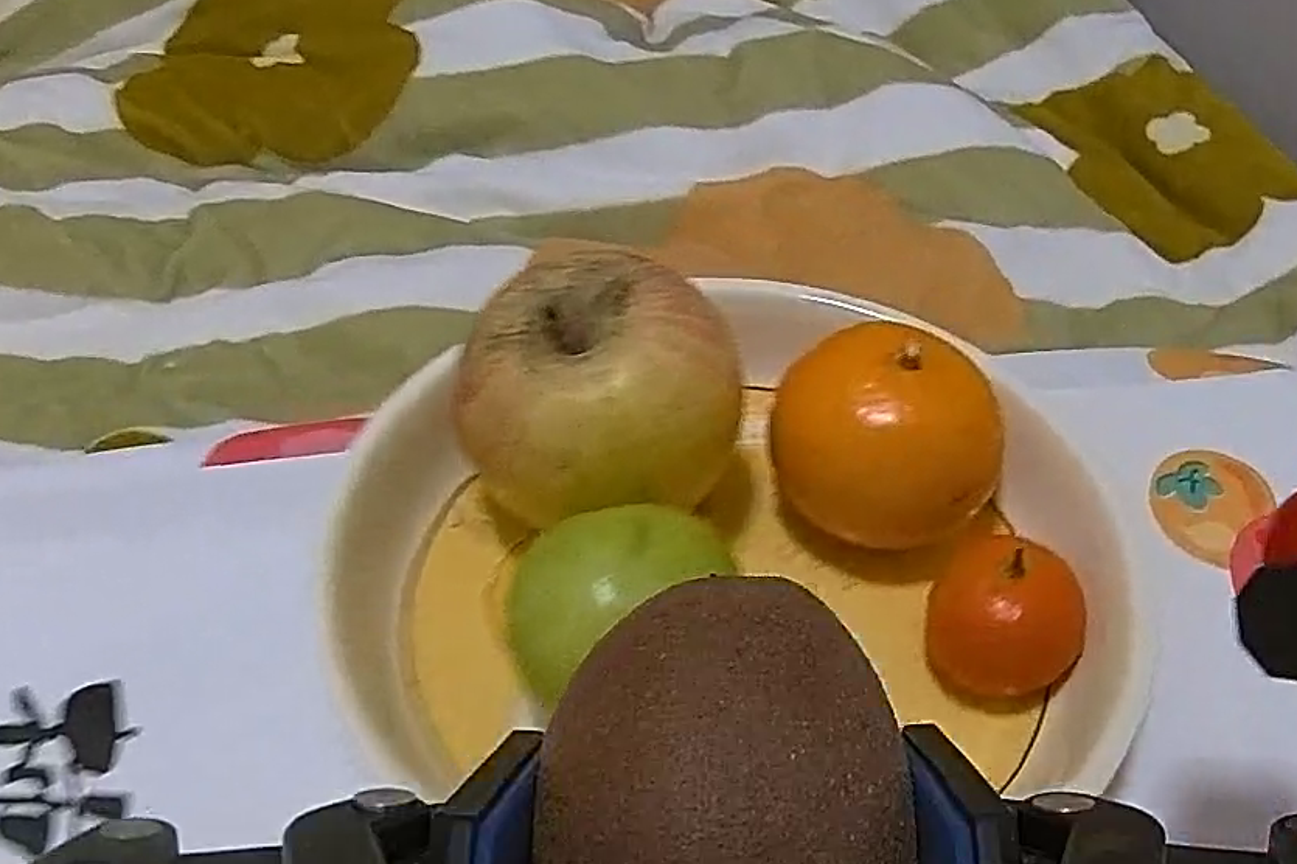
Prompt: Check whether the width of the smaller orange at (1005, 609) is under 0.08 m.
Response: yes

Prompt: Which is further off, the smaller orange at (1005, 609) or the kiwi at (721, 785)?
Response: the smaller orange

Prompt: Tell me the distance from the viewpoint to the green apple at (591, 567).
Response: 23.8 cm

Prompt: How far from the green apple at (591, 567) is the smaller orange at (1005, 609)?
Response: 9.6 cm

